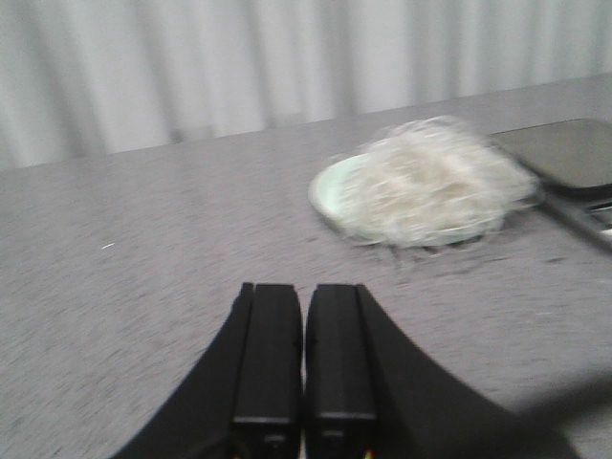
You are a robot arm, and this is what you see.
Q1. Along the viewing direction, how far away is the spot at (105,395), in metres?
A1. 0.281

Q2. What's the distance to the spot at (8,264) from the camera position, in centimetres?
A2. 43.1

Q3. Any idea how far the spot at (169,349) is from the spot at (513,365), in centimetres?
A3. 21.2

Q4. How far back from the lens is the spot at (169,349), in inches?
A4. 12.2

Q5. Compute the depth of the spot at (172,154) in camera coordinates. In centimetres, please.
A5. 66.2

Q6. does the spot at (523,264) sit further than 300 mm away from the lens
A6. yes

